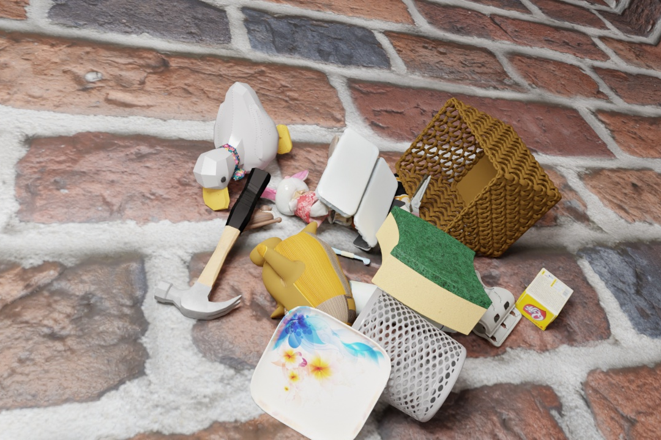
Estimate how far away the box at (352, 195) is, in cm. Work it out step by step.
Edges: (346, 128), (372, 247)
Actual size parallel to the image plane ≈ 25.0 cm
Size in the image = sqrt((372 - 346)^2 + (247 - 128)^2) = 122 px
Focal length ≈ 560 px
Depth = focal length * actual size / size in the image = 560 * 25.0 / 122 = 114.8 cm
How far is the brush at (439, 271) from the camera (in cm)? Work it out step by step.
Edges: (376, 234), (490, 305)
Actual size parallel to the image plane ≈ 25.0 cm
Size in the image = sqrt((490 - 376)^2 + (305 - 234)^2) = 134 px
Depth = focal length * actual size / size in the image = 560 * 25.0 / 134 = 104.5 cm
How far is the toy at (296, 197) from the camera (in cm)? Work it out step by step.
Edges: (290, 176), (320, 224)
Actual size parallel to the image plane ≈ 11.8 cm
Size in the image = sqrt((320 - 290)^2 + (224 - 176)^2) = 57 px
Depth = focal length * actual size / size in the image = 560 * 11.8 / 57 = 115.9 cm
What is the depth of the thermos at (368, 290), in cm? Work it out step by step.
Edges: (356, 312), (456, 331)
Actual size parallel to the image plane ≈ 19.4 cm
Size in the image = sqrt((456 - 356)^2 + (331 - 312)^2) = 102 px
Depth = focal length * actual size / size in the image = 560 * 19.4 / 102 = 106.5 cm
